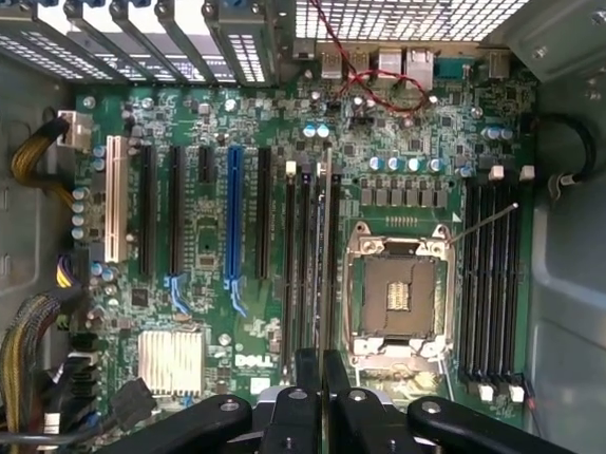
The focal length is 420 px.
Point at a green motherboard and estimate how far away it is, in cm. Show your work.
Position in the image: (200, 335)
Opposite edges: (81, 229), (529, 243)
Apparent size = √((529 - 81)² + (243 - 229)²) = 448 px
Physical size ≈ 31.5 cm
Depth = focal length × physical size / apparent size = 420 × 31.5 / 448 = 29.5 cm
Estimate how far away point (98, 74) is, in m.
0.269
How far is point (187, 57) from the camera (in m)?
0.234
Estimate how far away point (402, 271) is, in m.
0.290
